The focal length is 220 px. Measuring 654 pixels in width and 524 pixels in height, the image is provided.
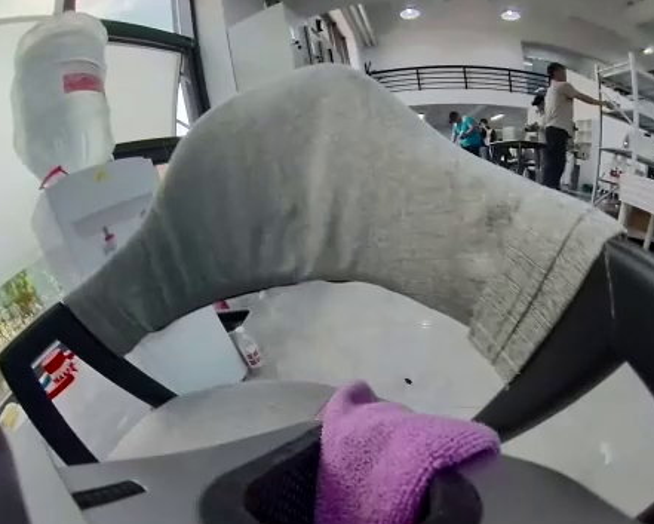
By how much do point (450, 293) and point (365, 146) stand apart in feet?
0.508

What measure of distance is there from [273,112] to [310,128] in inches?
2.21

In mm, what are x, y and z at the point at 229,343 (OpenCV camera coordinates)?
(-378, 295, 786)

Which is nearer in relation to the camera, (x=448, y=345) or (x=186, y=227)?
(x=186, y=227)

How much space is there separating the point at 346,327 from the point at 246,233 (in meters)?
0.845

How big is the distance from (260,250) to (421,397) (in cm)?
67.3

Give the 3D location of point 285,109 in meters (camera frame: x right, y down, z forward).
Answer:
(-0.050, -0.179, 0.249)

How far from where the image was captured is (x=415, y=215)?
0.180 m

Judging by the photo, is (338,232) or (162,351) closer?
(338,232)

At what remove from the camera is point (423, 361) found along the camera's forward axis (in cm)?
74.5

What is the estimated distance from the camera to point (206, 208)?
11.57 inches

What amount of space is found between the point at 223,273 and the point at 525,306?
336 millimetres

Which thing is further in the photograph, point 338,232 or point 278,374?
point 278,374

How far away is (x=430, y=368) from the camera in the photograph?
0.705 m

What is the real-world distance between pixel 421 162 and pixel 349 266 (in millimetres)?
131

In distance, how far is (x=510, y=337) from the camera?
4.21 inches

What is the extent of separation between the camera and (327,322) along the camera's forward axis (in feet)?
3.633

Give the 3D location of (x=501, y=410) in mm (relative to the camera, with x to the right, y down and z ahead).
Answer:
(131, 105, 114)

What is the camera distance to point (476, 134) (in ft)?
12.076

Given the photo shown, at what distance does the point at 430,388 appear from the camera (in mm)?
626

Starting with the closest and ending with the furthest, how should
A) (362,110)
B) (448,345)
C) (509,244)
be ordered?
(509,244)
(362,110)
(448,345)

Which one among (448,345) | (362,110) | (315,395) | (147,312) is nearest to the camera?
(362,110)

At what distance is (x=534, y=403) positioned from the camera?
3.27 inches
